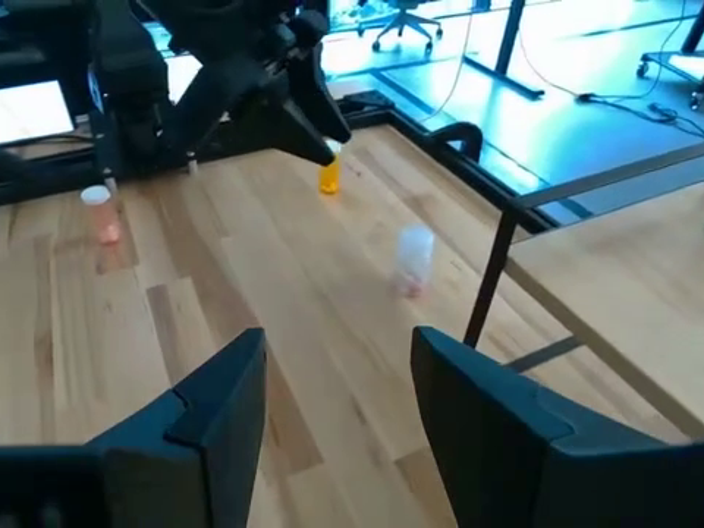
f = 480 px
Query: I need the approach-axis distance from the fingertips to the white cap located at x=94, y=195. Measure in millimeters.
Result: 383 mm
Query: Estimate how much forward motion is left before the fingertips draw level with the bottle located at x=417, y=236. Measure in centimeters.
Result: 31.0 cm
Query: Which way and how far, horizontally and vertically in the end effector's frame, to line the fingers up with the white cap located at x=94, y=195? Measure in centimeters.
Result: Left: 22.4 cm; down: 4.9 cm
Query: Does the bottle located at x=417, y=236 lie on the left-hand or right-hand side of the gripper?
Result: Right
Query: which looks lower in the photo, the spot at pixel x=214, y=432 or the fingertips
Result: The spot at pixel x=214, y=432
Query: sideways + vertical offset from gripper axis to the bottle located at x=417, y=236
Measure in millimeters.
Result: Right: 91 mm; down: 71 mm
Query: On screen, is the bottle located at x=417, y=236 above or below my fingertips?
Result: Above
